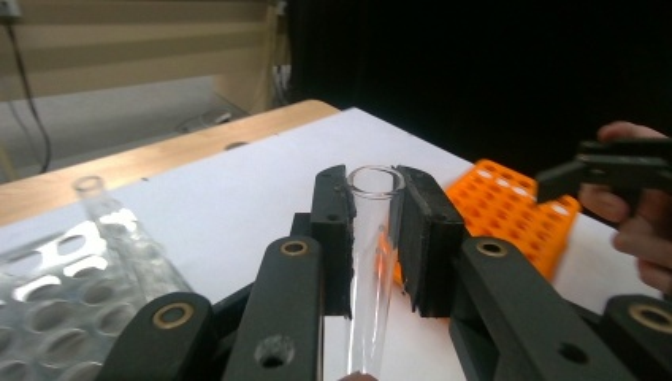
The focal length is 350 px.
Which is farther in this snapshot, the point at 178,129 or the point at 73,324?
the point at 178,129

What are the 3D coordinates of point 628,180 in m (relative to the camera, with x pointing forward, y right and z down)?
(0.226, 0.194, -0.007)

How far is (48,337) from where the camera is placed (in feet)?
0.556

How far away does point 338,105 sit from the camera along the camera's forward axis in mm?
1540

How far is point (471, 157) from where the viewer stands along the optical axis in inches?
45.37

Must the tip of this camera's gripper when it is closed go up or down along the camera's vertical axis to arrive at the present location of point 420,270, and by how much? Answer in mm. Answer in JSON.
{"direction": "down", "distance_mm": 17}

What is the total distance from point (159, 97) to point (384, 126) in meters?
1.718

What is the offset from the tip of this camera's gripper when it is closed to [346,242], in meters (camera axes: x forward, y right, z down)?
(-0.030, -0.007, 0.010)

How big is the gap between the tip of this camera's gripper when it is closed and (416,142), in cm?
48.7

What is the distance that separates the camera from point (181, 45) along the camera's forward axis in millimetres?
1472

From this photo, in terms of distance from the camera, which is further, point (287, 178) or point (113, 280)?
point (287, 178)

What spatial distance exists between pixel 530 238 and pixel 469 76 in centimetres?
88.4

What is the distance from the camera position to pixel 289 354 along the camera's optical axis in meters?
0.049

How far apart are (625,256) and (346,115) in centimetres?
44.7

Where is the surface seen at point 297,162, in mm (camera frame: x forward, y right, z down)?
(473, -53, -38)

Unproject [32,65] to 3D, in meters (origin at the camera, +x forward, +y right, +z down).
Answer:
(1.156, -1.026, -0.422)

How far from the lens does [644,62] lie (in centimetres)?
78.7

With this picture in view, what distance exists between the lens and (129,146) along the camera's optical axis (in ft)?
5.295

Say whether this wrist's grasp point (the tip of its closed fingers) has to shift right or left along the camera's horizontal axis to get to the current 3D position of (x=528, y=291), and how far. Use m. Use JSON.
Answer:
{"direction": "right", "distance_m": 0.024}

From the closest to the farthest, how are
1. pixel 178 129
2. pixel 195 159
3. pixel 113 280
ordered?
pixel 113 280, pixel 195 159, pixel 178 129

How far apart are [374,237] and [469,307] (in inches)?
1.21

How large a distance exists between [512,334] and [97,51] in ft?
5.291

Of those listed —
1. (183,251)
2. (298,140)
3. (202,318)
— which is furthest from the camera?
(298,140)

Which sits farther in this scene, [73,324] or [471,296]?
[73,324]

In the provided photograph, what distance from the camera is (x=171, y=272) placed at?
0.699 ft

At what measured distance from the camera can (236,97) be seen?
1982mm

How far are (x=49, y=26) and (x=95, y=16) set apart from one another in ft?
0.470
